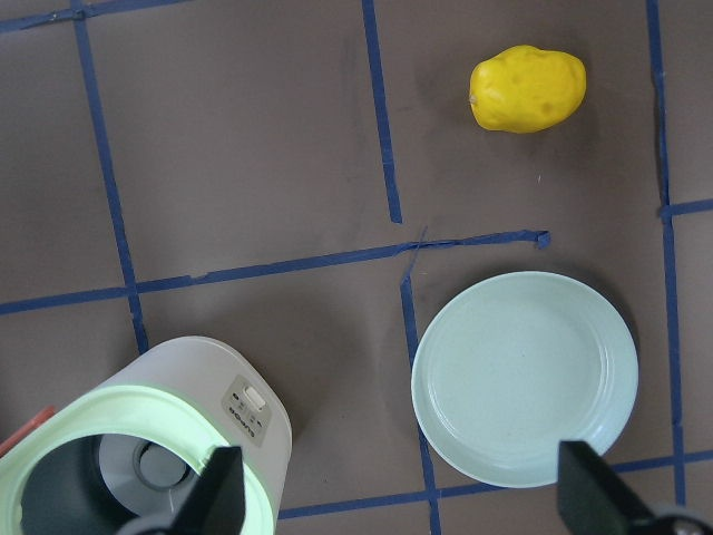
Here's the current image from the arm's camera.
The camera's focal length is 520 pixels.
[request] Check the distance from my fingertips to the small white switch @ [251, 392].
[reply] Estimated at 26.5 cm.
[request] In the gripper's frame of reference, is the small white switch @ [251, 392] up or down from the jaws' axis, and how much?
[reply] It's 6.2 cm down.
